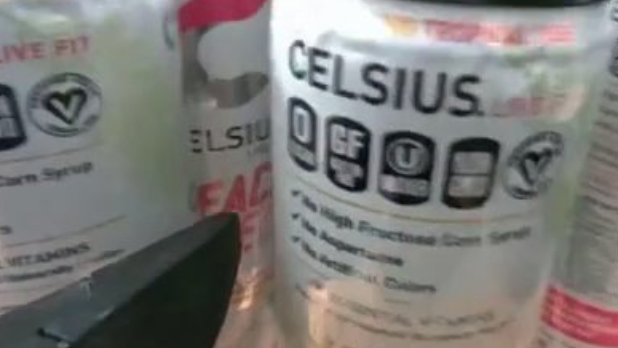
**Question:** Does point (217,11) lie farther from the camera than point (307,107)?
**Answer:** Yes.

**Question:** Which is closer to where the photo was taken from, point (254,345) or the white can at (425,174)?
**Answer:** The white can at (425,174).

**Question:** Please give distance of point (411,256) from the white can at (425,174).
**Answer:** About 1.7 cm.

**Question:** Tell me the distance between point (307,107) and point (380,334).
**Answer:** About 4.7 cm.

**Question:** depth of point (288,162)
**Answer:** About 9.9 cm.

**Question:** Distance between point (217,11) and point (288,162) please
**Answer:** About 5.4 cm.

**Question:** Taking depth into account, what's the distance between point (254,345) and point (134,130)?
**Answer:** About 12.6 cm.

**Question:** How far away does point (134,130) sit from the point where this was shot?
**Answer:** About 10.6 cm.

